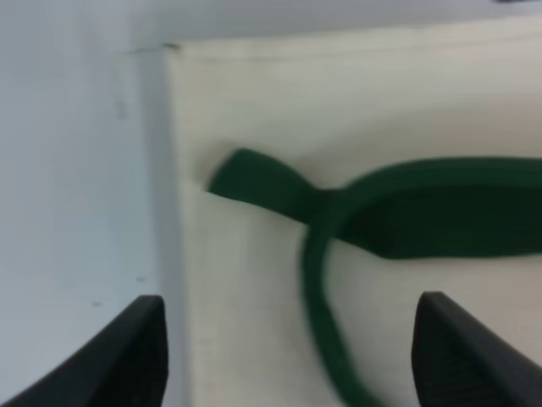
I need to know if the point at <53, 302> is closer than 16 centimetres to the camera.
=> no
